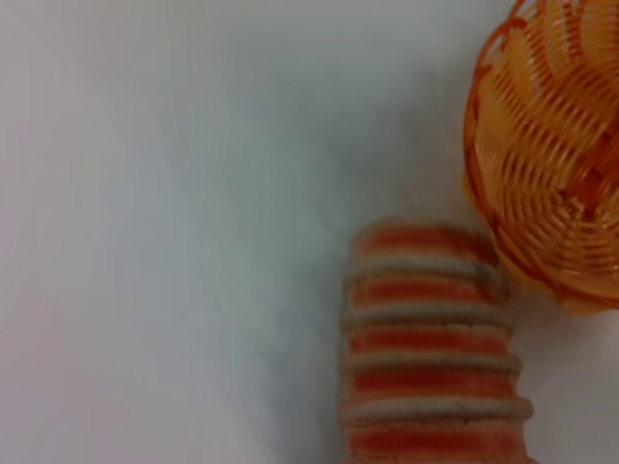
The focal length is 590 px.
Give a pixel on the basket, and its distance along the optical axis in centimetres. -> (551, 145), 25.3 cm
